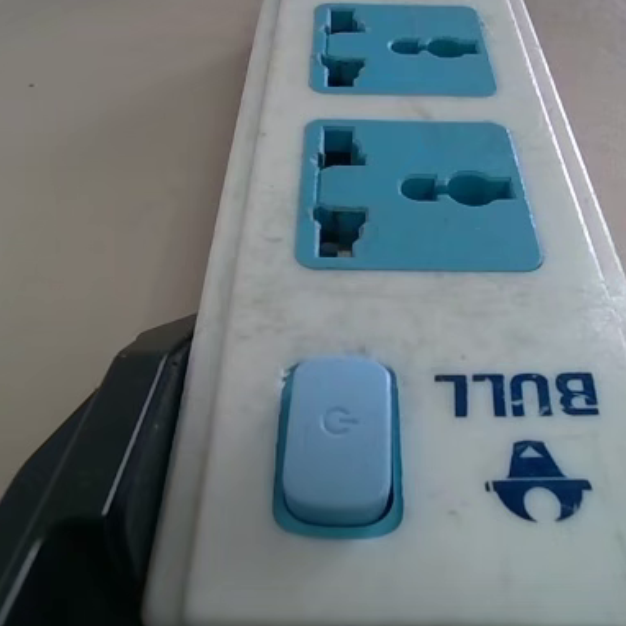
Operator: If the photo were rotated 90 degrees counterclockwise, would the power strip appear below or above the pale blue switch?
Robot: above
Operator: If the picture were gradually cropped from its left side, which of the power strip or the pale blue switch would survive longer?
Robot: the power strip
